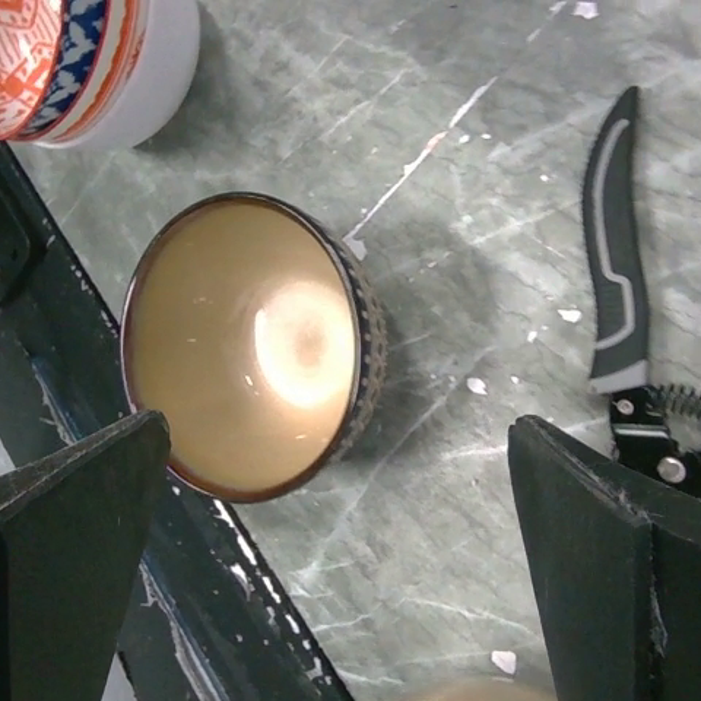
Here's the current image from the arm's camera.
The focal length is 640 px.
With the gripper as reference, the bowl at (x=253, y=317) sits to the left.
Counting only the direction the gripper points, the bowl at (x=253, y=317) is ahead of the jaw tips by 4.3 inches.
